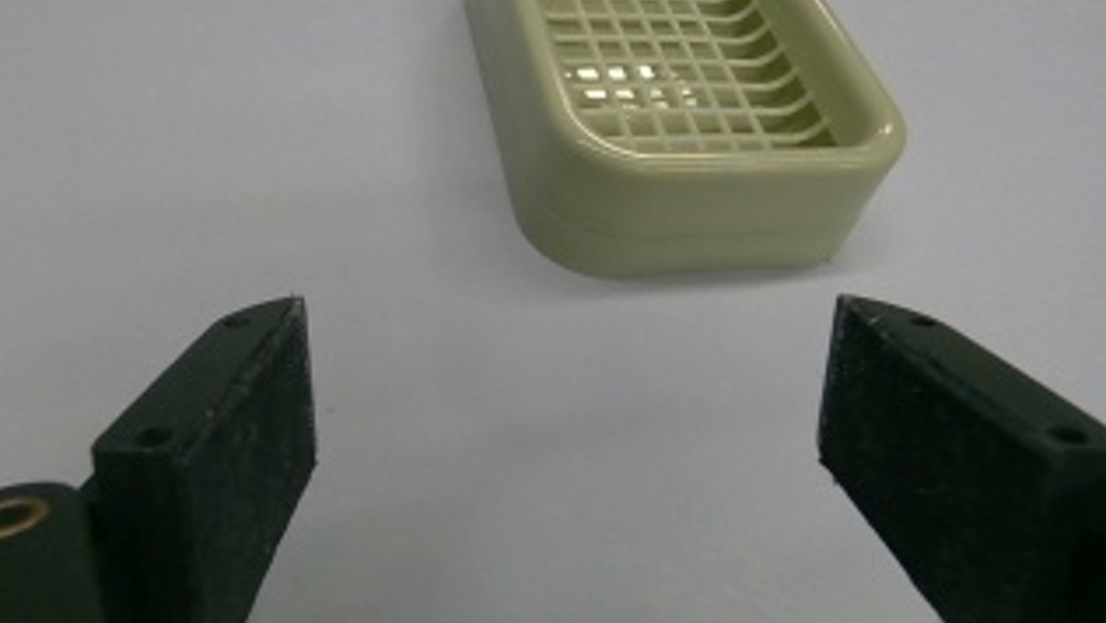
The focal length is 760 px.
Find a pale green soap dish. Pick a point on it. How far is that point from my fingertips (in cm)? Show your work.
Where the fingertips would meet: at (555, 351), depth: about 11.4 cm
Pale green soap dish: at (694, 110), depth: about 18.6 cm
Ahead = object depth - fingertip depth = 18.6 - 11.4 = 7.2 cm
Right of the fingertips: about 4.1 cm
Down from the fingertips: about -5.4 cm
Distance = sqrt(ahead^2 + right^2 + down^2) = sqrt(7.2^2 + 4.1^2 + (-5.4)^2) = 9.9 cm
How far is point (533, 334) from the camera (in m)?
0.163
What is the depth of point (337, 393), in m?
0.149
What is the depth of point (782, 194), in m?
0.164
